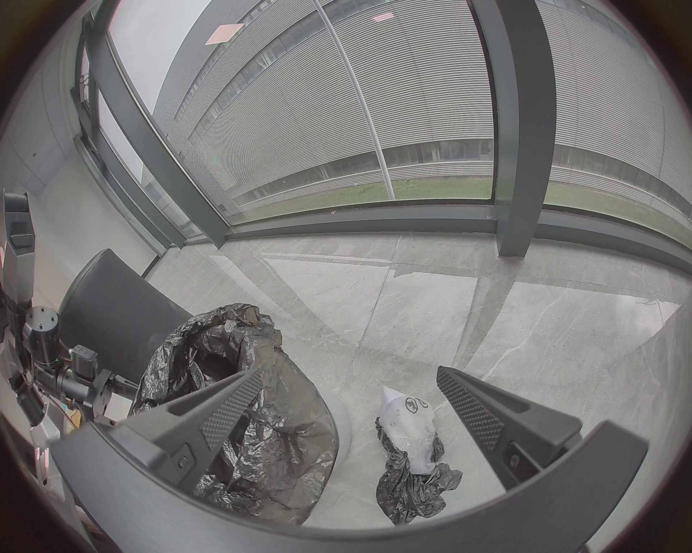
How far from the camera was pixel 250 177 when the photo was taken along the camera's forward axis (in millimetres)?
728

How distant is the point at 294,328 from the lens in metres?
0.474

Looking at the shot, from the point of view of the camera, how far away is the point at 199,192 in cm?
93.6

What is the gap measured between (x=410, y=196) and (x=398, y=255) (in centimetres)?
20.2

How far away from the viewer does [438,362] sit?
301 mm

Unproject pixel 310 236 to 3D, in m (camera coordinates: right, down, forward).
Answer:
(-0.144, -0.163, 0.744)

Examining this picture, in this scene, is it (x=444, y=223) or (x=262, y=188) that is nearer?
(x=444, y=223)

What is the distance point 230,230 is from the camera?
1.125 meters

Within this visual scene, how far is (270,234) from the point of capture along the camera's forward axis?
888 mm

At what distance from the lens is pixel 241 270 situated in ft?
2.643

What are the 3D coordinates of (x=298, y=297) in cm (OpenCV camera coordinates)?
(-13.8, 6.2, 54.3)

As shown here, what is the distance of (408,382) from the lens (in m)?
0.298

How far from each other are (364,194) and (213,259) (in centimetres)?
105.8

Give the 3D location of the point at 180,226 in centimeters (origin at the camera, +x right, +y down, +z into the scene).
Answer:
(-194.5, -58.7, 171.3)

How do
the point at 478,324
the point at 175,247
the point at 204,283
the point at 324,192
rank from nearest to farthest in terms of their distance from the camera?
the point at 478,324
the point at 324,192
the point at 204,283
the point at 175,247

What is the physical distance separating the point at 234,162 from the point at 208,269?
66.7 centimetres

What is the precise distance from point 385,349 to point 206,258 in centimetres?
139.3

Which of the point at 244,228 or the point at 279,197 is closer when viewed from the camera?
the point at 279,197

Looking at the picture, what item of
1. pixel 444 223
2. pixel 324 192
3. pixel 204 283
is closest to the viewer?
pixel 444 223

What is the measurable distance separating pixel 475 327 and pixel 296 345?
0.399 m

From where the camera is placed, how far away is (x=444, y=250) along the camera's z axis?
1.482 ft

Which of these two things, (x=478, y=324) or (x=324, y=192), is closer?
(x=478, y=324)

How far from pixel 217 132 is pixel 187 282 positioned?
3.208ft
